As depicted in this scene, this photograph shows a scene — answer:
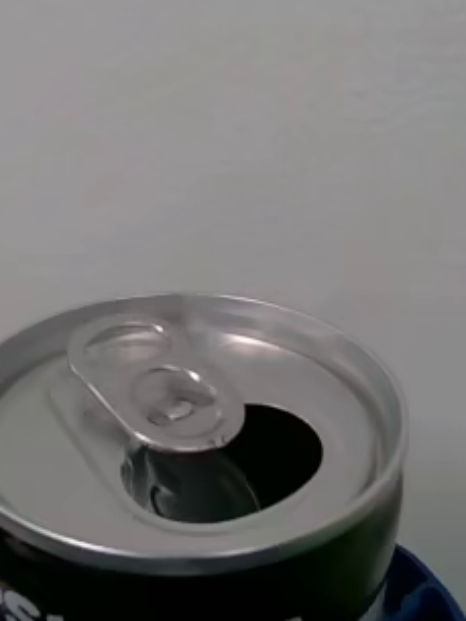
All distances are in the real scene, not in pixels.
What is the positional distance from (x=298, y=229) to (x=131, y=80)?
5.1 centimetres

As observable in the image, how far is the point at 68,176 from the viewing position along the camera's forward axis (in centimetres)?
20.1

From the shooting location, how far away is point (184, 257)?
197 mm

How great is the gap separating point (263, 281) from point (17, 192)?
2.84 inches

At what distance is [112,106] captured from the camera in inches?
7.36

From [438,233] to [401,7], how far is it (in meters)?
0.046

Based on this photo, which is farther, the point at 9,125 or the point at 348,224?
the point at 9,125

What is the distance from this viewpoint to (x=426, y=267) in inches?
6.82

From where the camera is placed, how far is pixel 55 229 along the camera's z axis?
210mm

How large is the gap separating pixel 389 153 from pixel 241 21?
41 mm

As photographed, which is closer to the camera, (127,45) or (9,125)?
(127,45)

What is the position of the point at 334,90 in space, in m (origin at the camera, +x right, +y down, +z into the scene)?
(0.021, -0.045, 0.165)

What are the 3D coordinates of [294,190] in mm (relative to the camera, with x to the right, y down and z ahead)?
(13, -27, 178)

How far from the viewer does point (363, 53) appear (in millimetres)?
160

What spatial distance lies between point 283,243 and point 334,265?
13 millimetres

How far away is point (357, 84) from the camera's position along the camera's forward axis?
0.533ft

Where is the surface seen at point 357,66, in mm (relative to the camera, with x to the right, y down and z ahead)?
(25, -49, 161)

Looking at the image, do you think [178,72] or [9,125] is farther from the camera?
[9,125]

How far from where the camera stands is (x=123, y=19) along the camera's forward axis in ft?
0.578

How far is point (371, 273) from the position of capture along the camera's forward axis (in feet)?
0.586
